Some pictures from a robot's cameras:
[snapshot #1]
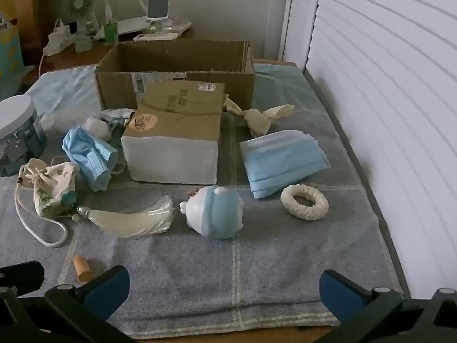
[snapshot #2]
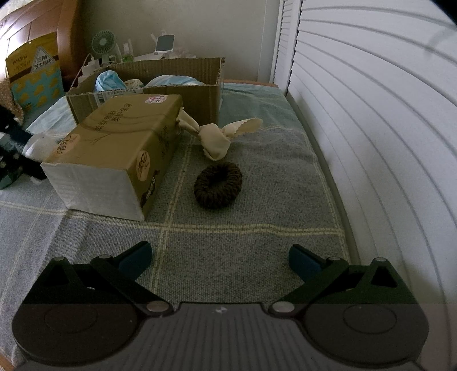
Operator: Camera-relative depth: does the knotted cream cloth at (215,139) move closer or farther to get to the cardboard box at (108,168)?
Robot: Closer.
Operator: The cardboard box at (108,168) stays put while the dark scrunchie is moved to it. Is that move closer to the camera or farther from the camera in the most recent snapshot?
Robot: Closer.
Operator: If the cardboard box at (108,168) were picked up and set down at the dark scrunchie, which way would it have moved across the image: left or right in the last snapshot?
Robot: Right.
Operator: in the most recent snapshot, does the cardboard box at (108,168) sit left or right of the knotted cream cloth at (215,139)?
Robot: Left.
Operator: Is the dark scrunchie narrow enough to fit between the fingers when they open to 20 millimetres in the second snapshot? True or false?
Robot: False.
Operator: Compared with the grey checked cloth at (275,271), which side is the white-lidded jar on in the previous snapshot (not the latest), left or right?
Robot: Left.
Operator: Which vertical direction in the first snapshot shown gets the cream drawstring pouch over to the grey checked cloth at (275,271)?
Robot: Down.
